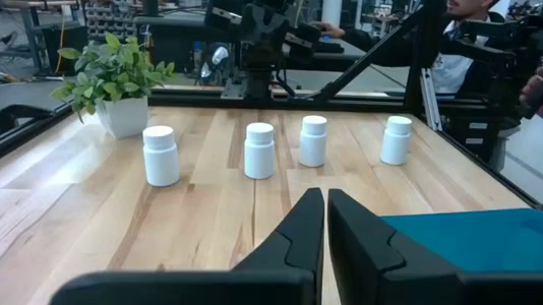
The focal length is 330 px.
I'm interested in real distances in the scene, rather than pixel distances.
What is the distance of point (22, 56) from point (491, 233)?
437.1 cm

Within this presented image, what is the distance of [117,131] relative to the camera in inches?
23.41

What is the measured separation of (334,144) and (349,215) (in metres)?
0.53

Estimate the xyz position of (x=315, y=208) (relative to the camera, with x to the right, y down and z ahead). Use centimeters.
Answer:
(1.2, 1.5, 8.7)

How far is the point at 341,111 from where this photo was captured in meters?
0.77

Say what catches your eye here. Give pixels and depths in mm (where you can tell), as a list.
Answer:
- bottles [259,150]: 474 mm
- table [303,188]

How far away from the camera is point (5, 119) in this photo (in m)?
0.63

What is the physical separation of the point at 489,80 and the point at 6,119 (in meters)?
1.07

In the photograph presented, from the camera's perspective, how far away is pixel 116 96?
0.56 meters

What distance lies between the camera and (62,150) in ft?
1.84

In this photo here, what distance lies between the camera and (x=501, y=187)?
0.48 metres

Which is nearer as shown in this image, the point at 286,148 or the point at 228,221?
the point at 228,221

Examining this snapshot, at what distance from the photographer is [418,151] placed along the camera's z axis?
1.916 ft

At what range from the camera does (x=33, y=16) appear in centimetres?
344.2

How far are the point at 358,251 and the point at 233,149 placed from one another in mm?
517

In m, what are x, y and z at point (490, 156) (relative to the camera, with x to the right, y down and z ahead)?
(0.589, 0.010, 0.838)
